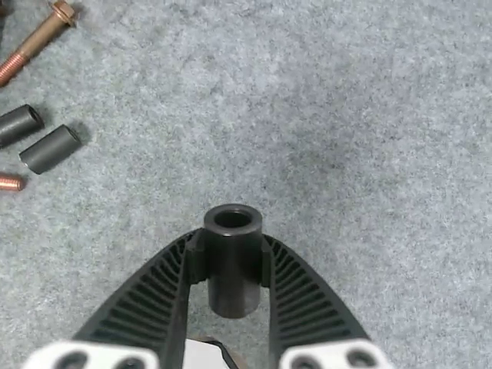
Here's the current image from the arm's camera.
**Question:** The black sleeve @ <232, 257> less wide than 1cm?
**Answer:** No

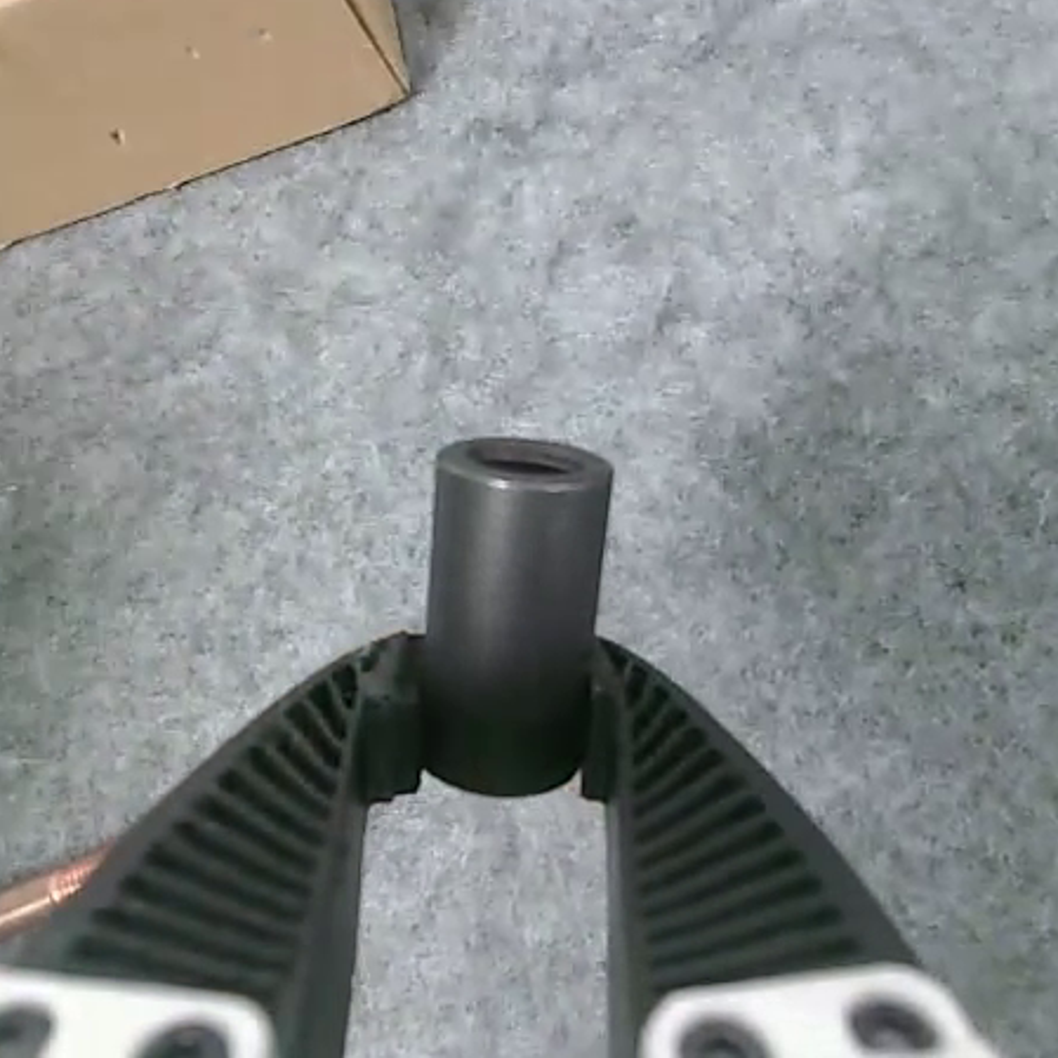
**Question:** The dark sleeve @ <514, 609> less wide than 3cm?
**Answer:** Yes

